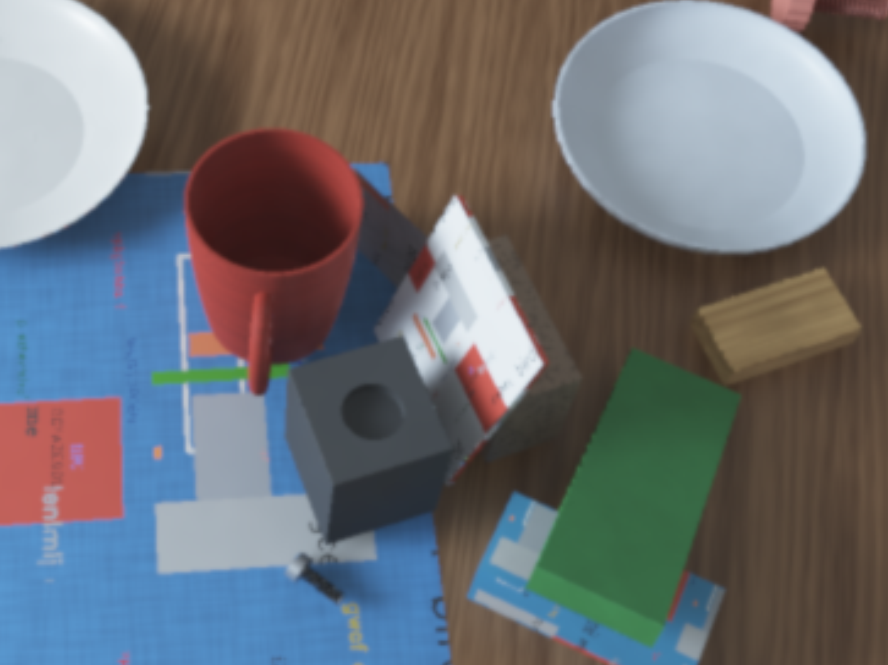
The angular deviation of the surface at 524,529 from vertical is 90°.
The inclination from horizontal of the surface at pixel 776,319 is 0°.
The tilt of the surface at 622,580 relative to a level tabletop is 20°.
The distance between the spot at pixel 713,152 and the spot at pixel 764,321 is 5.1 in.
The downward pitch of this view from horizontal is 60°.
